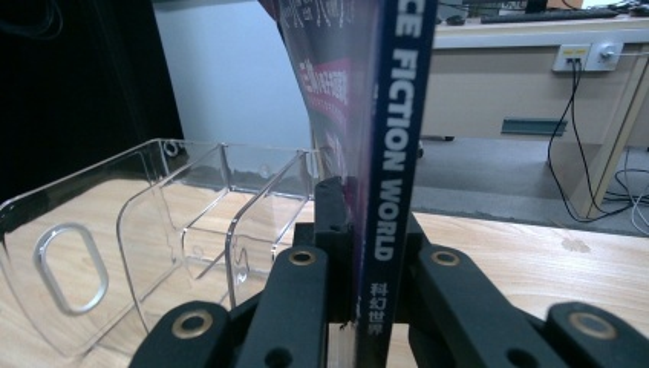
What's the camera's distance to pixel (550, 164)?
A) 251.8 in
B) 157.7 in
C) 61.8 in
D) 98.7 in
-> C
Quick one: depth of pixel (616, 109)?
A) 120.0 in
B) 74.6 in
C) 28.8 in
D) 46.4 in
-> D
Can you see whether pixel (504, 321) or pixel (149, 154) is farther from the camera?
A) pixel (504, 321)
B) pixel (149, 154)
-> B
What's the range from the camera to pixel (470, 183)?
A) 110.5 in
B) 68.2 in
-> B
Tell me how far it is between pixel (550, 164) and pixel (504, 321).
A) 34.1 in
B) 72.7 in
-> B
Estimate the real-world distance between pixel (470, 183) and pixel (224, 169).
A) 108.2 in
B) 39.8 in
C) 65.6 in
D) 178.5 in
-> C
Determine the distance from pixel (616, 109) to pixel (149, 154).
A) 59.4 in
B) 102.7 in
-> A
